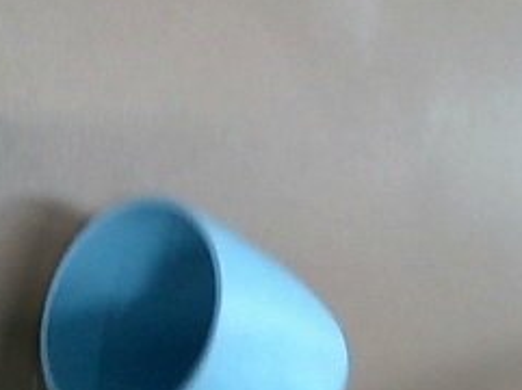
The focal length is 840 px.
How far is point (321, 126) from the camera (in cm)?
40.4
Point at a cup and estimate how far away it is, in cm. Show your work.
Location: (176, 336)
Opposite edges: (44, 320), (334, 320)
Apparent size = 334 - 44 = 290 px
Physical size ≈ 10.3 cm
Depth = focal length × physical size / apparent size = 840 × 10.3 / 290 = 29.8 cm
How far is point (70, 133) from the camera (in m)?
0.305
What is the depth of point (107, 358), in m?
0.308
